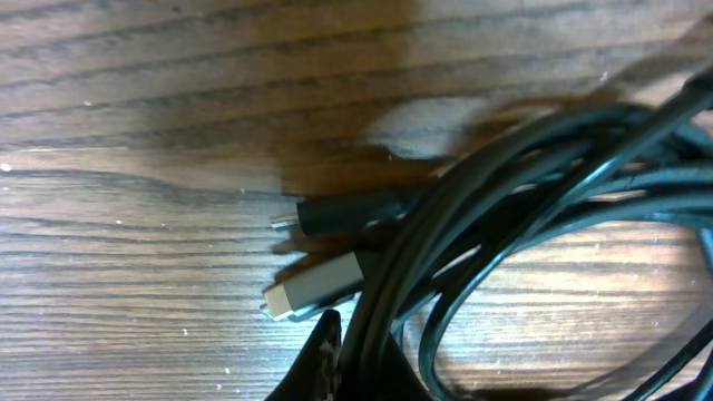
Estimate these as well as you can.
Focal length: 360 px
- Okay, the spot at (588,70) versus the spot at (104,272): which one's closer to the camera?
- The spot at (588,70).
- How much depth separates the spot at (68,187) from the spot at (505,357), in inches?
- It's 1.4in farther away.
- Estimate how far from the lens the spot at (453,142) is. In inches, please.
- Approximately 3.3in.
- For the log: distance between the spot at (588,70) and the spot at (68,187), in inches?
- roughly 4.9in
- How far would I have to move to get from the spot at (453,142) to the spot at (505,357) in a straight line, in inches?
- roughly 3.3in
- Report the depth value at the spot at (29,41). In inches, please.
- It's about 2.8in away.
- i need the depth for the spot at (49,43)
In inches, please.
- It's roughly 2.9in from the lens.
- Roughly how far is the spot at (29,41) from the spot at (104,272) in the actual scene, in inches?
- My estimate is 2.4in.
